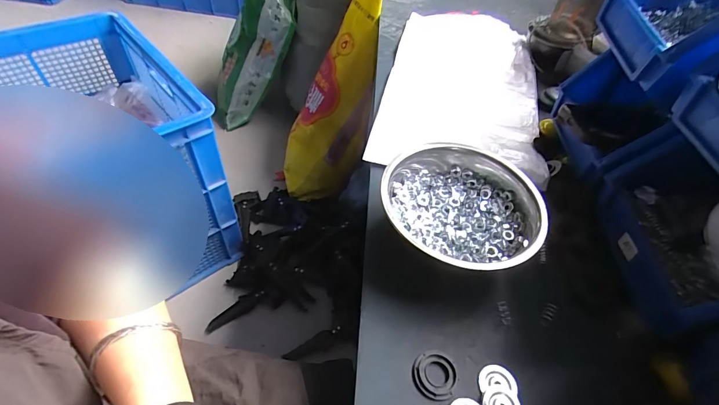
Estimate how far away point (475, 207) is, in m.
0.399
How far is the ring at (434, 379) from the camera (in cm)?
34.5
